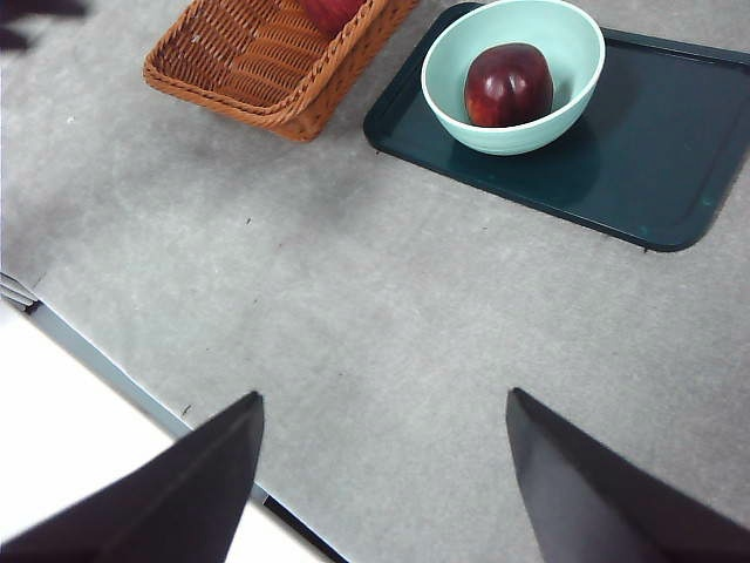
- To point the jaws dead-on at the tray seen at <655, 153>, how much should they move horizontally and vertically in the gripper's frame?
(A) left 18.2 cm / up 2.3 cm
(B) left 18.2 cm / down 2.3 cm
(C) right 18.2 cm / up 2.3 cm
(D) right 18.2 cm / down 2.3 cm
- C
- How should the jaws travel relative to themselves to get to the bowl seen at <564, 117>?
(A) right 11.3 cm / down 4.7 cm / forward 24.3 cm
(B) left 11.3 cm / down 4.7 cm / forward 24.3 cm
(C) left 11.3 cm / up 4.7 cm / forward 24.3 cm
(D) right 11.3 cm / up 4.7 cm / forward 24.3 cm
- D
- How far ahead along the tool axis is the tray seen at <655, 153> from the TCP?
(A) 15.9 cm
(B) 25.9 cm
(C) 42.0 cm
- B
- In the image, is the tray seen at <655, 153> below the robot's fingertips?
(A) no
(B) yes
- A
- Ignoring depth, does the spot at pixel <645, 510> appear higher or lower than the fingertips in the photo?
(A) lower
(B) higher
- A
